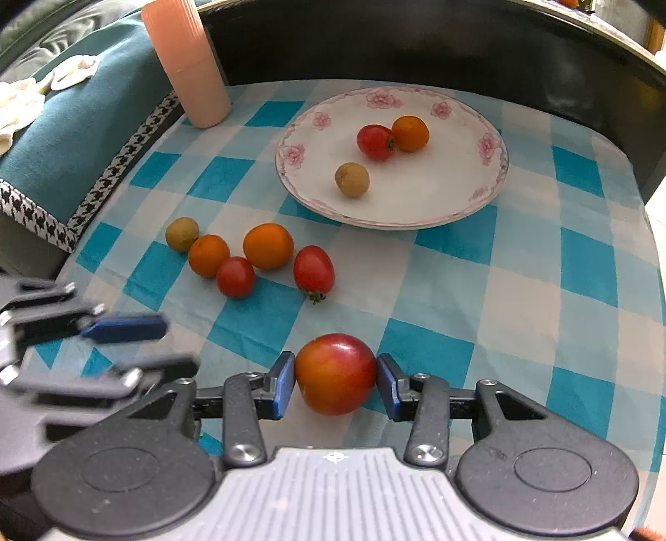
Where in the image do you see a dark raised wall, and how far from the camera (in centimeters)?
(416,46), 24.6 centimeters

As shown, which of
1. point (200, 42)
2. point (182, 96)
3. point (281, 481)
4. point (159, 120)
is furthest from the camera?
point (159, 120)

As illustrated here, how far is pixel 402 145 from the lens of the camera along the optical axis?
23.4cm

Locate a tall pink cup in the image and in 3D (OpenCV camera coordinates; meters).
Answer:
(187,63), at (-0.158, -0.244, 0.239)

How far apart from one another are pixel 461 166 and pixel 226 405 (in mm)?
237

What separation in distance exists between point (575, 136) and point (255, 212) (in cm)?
34.2

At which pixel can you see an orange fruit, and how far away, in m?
(410, 133), 0.225 m

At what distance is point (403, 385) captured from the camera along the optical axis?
0.101 metres

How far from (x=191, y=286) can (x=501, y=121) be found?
33.3 centimetres

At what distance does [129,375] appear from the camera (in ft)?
0.390

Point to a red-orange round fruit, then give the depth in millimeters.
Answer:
[335,375], 125 millimeters

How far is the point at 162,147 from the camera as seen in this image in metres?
0.323

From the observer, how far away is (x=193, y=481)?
4.4 centimetres

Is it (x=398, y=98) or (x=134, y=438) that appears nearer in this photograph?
(x=134, y=438)

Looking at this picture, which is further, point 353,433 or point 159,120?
point 159,120

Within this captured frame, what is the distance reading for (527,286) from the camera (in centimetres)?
18.0

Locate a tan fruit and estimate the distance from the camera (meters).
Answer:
(352,179), 0.211 meters

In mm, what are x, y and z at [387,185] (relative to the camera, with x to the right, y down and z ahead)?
(41, -81, 228)

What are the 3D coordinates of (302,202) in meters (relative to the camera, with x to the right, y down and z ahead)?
(-0.021, -0.057, 0.196)

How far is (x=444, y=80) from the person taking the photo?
272 millimetres

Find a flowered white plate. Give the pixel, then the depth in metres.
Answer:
(437, 192), 0.217 metres

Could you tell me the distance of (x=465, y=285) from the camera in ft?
0.621

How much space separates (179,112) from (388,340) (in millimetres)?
415
